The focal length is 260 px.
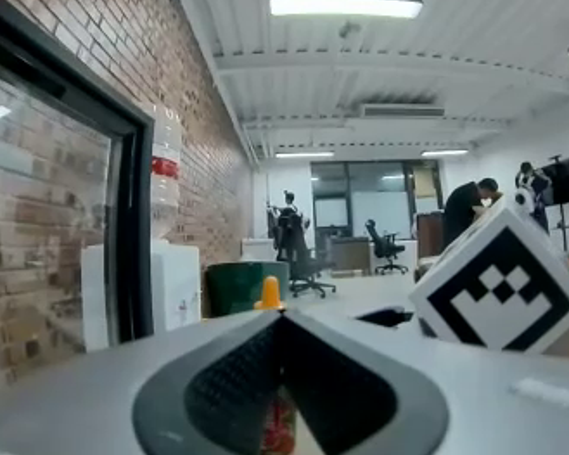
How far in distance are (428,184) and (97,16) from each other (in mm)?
5031

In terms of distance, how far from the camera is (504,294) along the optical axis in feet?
0.32

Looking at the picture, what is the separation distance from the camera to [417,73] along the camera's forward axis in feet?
8.98

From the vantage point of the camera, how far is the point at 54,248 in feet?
0.67

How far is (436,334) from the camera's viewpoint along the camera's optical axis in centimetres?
11.2

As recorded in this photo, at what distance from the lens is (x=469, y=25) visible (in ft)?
6.46

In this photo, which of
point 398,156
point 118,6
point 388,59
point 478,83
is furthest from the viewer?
point 398,156

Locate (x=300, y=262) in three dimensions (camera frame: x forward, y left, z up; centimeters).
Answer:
(349.7, -20.6, -46.0)

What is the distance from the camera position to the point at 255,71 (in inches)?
103.30

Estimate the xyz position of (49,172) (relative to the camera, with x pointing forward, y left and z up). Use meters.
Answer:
(0.192, 0.222, 0.044)

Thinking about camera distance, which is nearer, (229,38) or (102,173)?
(102,173)

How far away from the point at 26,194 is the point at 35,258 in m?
0.06

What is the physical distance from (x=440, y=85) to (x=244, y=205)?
11.310 ft

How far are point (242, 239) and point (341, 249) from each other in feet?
5.50

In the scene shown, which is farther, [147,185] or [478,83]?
[478,83]

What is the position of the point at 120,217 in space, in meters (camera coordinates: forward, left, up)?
(0.284, 0.197, 0.007)

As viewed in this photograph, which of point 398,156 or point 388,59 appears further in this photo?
point 398,156

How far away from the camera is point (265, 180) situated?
4.44m

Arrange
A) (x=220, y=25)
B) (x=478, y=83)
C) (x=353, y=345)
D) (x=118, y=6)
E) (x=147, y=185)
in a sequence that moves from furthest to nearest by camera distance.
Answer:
(x=478, y=83), (x=220, y=25), (x=118, y=6), (x=147, y=185), (x=353, y=345)

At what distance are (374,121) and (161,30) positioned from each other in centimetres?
359.9

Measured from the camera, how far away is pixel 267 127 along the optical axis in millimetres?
3958

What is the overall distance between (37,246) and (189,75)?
1.89 m

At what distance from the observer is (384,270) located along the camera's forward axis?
14.623 feet
